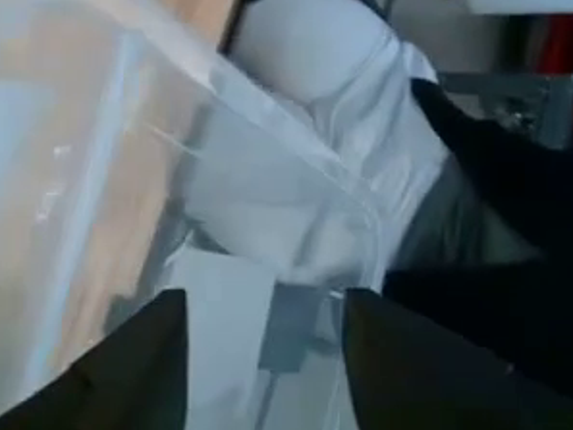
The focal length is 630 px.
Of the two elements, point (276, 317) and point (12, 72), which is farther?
point (276, 317)

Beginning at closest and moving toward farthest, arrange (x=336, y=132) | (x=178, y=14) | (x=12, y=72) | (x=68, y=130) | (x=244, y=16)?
(x=12, y=72) → (x=68, y=130) → (x=178, y=14) → (x=244, y=16) → (x=336, y=132)

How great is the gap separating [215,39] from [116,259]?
0.529 ft

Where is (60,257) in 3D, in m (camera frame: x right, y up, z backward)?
(-0.124, -0.023, -0.329)

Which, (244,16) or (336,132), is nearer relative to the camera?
(244,16)

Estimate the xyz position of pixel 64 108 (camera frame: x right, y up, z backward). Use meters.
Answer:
(-0.115, 0.055, -0.311)

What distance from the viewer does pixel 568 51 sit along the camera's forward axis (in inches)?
138.80

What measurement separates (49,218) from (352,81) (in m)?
0.60

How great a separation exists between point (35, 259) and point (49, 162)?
51 mm

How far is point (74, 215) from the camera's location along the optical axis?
33.1 cm

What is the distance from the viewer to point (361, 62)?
0.85m

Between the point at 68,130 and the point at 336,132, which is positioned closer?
the point at 68,130

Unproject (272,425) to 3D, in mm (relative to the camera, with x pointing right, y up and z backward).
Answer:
(-8, -105, -315)

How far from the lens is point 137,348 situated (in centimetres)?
7.6

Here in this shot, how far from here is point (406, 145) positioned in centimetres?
84.1

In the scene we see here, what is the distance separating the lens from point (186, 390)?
0.319 ft

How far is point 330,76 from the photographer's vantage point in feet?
2.76

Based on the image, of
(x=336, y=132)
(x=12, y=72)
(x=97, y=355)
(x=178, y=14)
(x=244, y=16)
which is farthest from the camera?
(x=336, y=132)

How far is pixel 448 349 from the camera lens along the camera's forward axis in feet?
0.27

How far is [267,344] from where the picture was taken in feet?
1.07

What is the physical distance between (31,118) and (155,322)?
244mm

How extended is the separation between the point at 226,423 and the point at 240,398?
15mm
